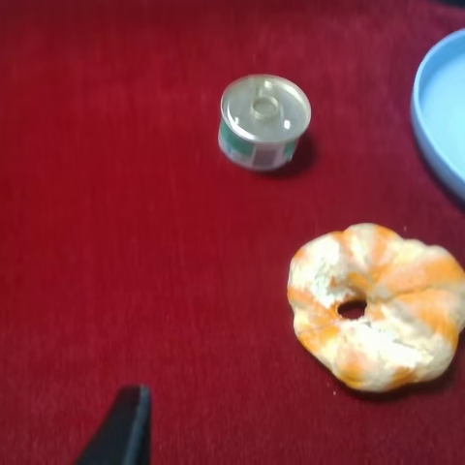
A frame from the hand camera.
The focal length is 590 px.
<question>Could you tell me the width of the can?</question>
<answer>6.0 cm</answer>
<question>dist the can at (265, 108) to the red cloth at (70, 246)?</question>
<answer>17.1 cm</answer>
